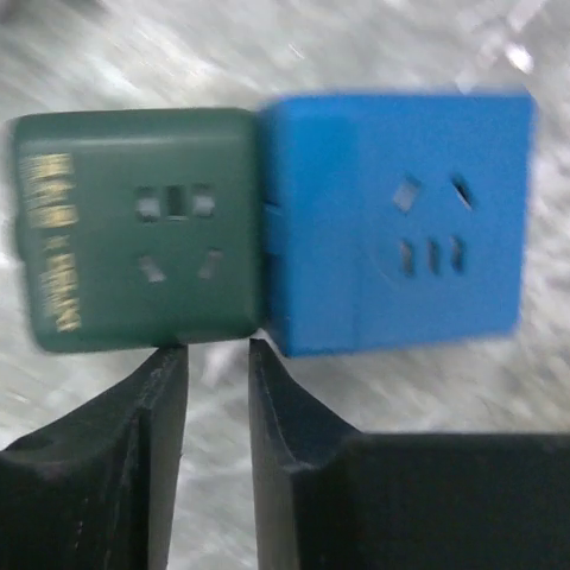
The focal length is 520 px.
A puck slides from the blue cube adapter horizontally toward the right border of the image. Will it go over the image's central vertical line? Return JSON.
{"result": "no"}
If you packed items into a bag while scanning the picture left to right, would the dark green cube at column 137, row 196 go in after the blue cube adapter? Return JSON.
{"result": "no"}
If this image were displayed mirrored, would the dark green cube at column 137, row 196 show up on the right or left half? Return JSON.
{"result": "right"}
